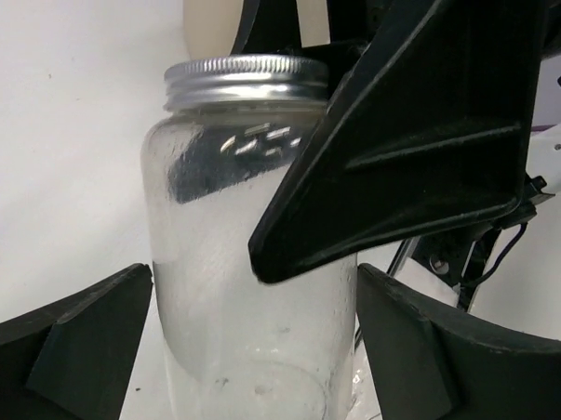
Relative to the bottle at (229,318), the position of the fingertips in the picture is higher.
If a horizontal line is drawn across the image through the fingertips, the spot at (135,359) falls below it.
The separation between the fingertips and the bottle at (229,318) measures 3.0 cm.
